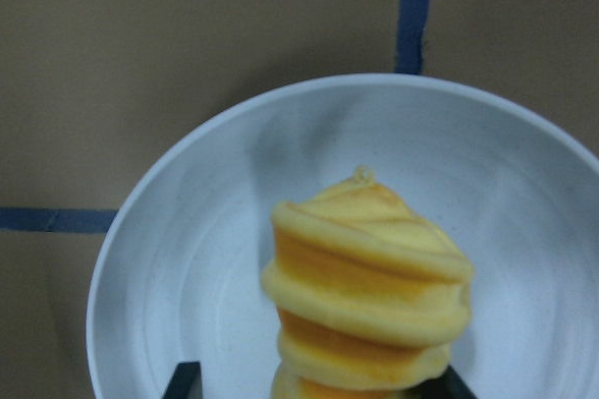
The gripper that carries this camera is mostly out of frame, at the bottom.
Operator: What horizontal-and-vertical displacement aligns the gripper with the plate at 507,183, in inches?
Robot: Move 3 in right and 3 in up.
